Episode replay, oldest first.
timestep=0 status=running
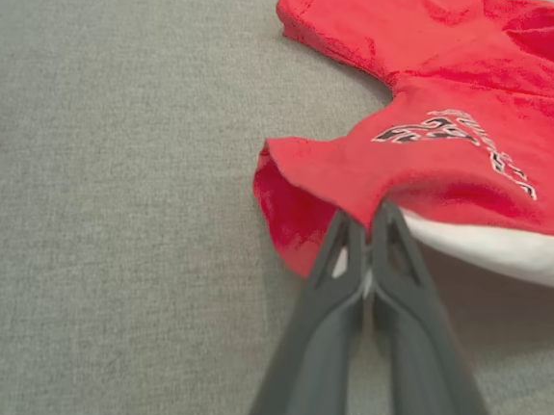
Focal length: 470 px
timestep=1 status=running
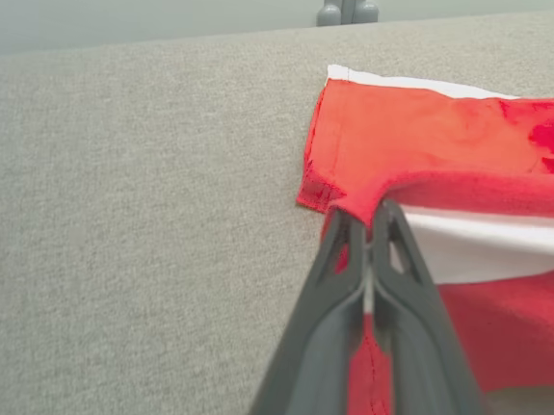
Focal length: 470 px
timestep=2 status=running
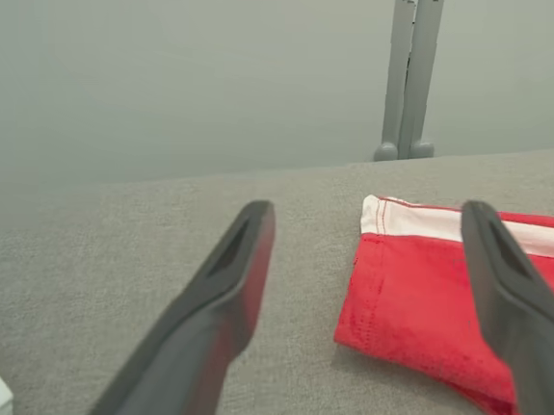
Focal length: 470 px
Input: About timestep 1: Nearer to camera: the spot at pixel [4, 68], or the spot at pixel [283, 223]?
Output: The spot at pixel [283, 223].
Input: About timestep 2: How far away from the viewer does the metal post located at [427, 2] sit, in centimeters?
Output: Approx. 64.8 cm.
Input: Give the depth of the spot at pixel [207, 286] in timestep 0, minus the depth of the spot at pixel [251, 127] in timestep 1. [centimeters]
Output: -12.5 cm.
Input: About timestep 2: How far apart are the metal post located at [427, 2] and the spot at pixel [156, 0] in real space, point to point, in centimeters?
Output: Approx. 37.0 cm.
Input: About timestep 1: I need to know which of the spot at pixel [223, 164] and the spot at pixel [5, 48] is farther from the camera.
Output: The spot at pixel [5, 48].
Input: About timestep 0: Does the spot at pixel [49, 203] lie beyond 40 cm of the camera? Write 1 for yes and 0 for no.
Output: 0
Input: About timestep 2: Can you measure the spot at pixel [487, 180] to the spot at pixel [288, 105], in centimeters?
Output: Approx. 36.1 cm.
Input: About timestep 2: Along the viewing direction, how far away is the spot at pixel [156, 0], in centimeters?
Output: Approx. 60.6 cm.
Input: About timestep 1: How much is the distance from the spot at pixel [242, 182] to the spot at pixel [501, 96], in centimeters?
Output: Approx. 22.4 cm.
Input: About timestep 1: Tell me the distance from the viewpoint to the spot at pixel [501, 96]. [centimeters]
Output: Approx. 36.0 cm.
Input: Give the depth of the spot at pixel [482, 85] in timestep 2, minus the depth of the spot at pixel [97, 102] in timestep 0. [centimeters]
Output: 45.6 cm.
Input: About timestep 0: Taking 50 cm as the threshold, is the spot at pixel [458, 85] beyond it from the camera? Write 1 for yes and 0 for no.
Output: 0
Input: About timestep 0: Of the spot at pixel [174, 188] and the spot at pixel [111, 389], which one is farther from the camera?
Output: The spot at pixel [174, 188].
